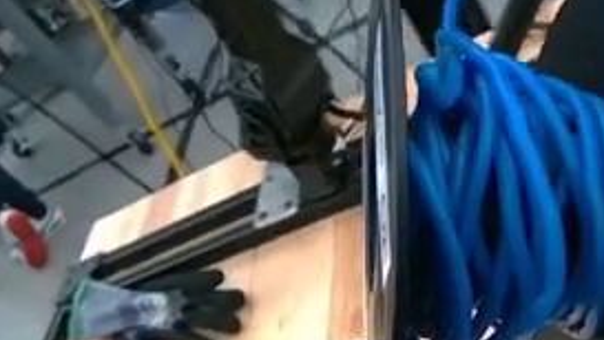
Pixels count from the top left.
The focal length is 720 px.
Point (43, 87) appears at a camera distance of 127.6 inches.
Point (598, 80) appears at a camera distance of 4.8 inches.
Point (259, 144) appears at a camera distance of 25.6 inches.
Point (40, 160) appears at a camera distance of 140.2 inches.
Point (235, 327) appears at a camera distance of 25.2 inches.
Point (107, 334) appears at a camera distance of 28.7 inches.
